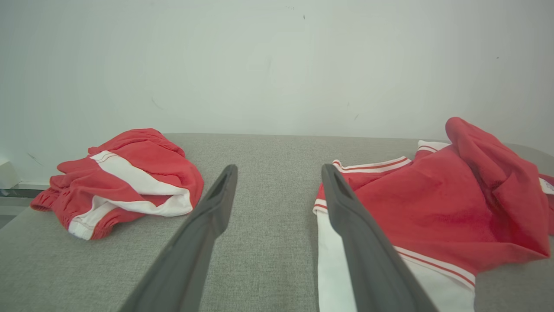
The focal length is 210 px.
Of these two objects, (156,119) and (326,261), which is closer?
(326,261)

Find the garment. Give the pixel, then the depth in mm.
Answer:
(433, 207), 230 mm

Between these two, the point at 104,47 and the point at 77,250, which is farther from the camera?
the point at 104,47

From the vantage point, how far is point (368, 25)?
51.0 centimetres

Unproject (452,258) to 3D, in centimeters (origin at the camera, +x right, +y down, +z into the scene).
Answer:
(16.3, 8.7, 18.8)

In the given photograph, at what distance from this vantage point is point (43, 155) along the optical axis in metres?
0.635

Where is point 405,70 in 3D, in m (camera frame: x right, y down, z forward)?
(0.354, -0.259, 0.563)

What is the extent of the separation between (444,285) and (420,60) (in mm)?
595

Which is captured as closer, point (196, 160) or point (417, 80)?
point (196, 160)

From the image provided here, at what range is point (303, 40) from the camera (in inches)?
20.56

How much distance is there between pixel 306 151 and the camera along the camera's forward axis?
0.382 metres

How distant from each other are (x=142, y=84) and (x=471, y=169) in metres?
0.714

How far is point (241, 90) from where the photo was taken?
0.572 meters

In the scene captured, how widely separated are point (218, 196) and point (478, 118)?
2.867 ft

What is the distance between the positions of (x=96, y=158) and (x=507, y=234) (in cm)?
49.1

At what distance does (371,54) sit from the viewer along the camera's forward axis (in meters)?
0.541

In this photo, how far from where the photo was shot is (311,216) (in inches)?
9.57

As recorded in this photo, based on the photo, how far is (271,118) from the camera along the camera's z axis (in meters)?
0.611
